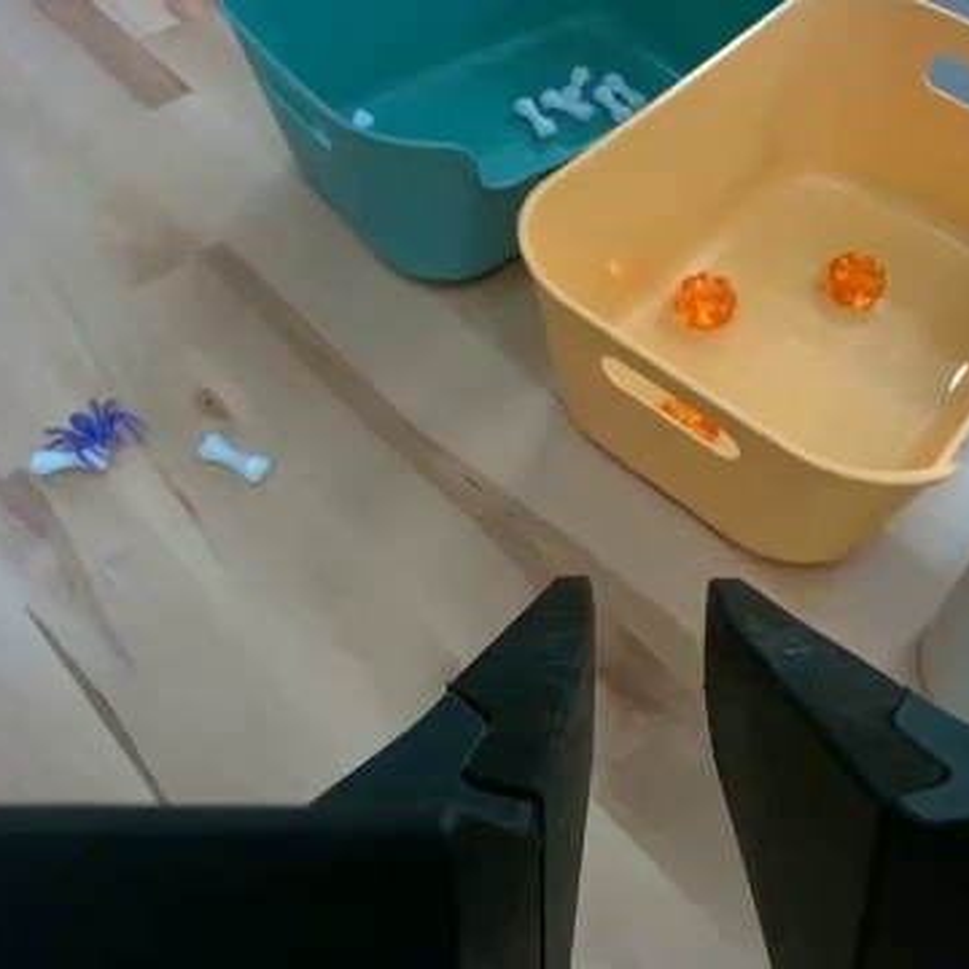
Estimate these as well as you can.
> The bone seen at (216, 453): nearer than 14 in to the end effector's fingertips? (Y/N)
Y
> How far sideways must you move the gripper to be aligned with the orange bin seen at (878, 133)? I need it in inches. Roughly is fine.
right: 4
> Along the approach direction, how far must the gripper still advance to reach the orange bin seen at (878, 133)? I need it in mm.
289
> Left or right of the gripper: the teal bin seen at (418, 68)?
left
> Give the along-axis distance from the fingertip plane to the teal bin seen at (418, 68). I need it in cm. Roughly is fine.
35
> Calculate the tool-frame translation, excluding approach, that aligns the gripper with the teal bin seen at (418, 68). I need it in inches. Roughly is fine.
left: 3, then up: 4
